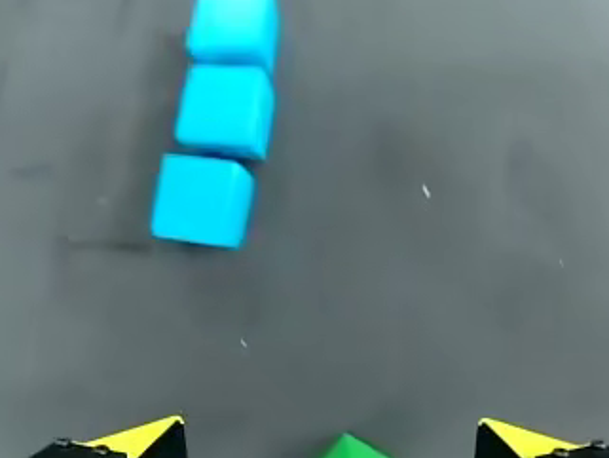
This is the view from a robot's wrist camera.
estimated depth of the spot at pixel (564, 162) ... 16.5 cm.
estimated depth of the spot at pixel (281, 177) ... 16.9 cm.
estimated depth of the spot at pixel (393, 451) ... 16.2 cm.
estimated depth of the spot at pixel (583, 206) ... 16.3 cm.
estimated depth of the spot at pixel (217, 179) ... 14.0 cm.
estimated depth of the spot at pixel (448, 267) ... 16.5 cm.
